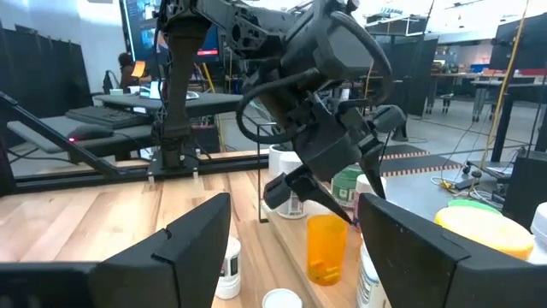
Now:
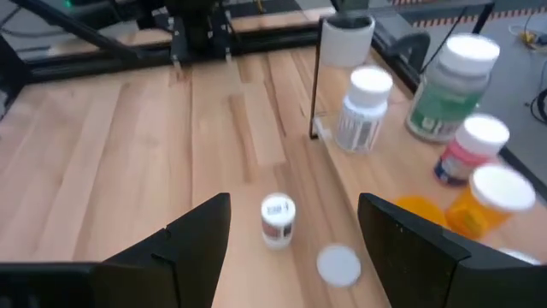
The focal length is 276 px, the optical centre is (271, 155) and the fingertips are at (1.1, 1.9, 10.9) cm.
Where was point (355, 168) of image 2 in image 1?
[295, 231]
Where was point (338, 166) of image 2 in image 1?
[282, 233]
